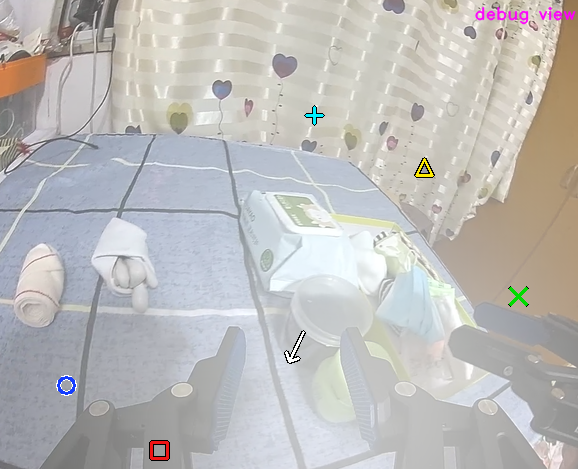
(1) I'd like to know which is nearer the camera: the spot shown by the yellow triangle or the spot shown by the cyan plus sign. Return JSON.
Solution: {"result": "spot shown by the cyan plus sign"}
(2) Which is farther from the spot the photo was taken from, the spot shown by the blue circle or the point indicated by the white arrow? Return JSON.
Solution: {"result": "point indicated by the white arrow"}
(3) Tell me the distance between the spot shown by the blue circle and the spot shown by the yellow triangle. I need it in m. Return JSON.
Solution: {"result_m": 1.112}
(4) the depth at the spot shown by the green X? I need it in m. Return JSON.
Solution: {"result_m": 0.785}
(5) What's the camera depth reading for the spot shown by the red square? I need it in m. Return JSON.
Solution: {"result_m": 0.048}
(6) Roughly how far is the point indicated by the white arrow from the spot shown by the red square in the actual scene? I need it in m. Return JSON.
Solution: {"result_m": 0.202}
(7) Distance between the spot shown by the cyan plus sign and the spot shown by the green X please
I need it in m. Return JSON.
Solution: {"result_m": 0.943}
